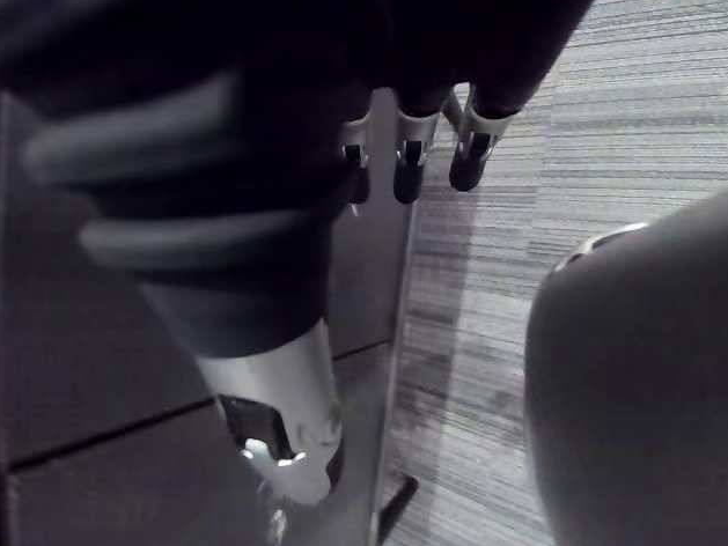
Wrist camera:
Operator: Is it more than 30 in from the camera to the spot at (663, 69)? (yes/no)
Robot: No
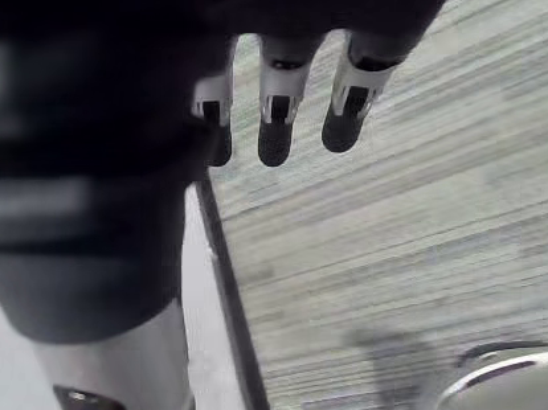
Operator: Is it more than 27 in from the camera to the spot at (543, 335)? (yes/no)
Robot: No
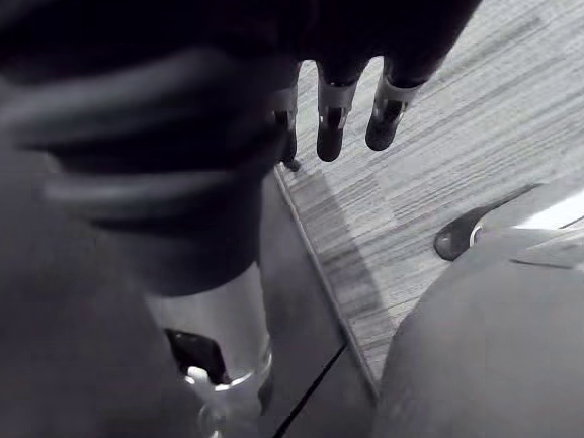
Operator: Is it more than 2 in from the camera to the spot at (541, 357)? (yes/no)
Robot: Yes
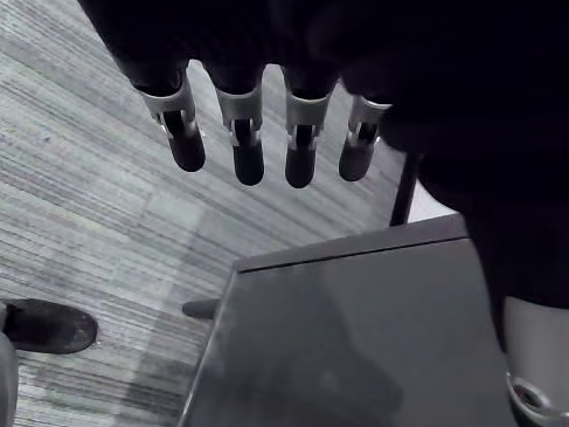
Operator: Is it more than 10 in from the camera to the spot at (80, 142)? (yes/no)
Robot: Yes
